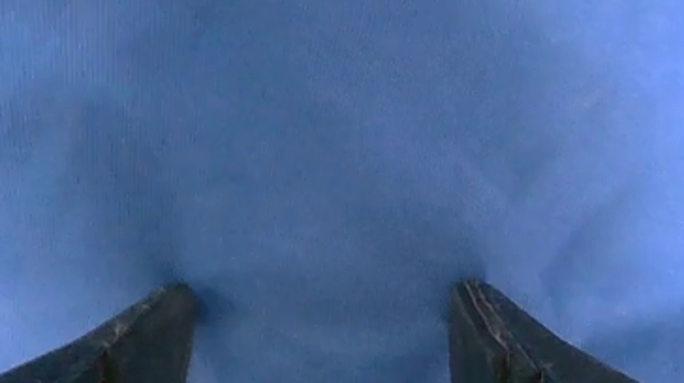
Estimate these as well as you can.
I need to know whether the cloth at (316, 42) is less than 1 inch from the hand's fingertips. True or false?
Answer: false
